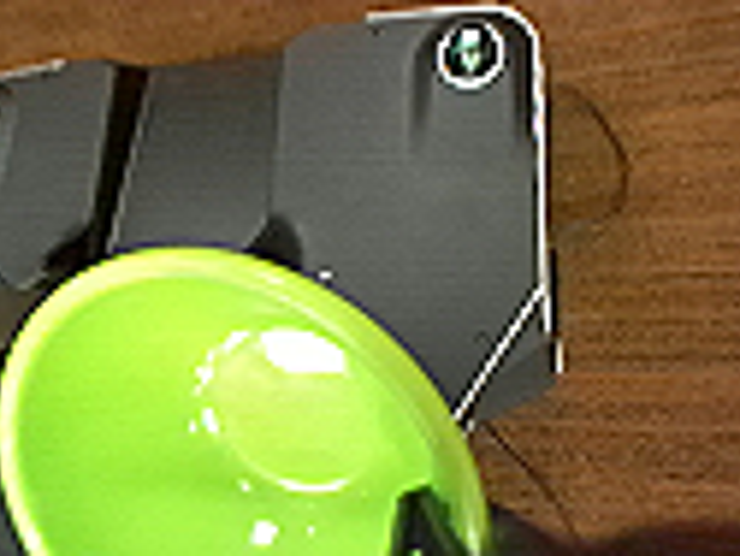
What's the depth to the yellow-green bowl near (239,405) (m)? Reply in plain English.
The depth of the yellow-green bowl near (239,405) is 0.163 m.

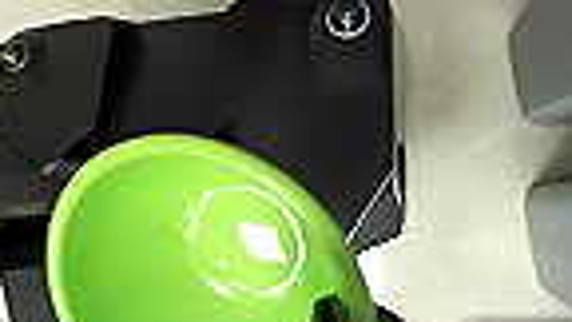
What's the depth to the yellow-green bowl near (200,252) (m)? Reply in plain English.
The depth of the yellow-green bowl near (200,252) is 0.170 m.

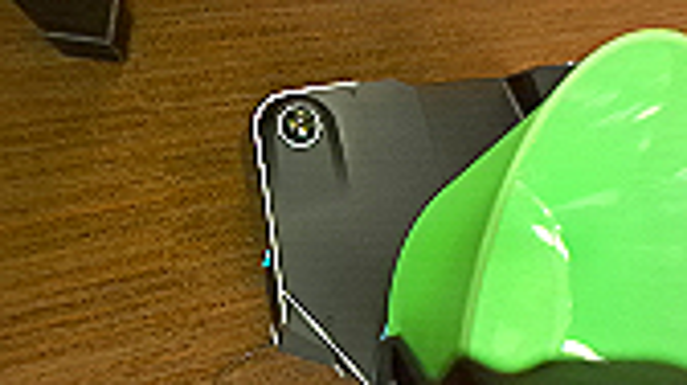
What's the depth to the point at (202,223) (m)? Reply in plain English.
The depth of the point at (202,223) is 0.672 m.

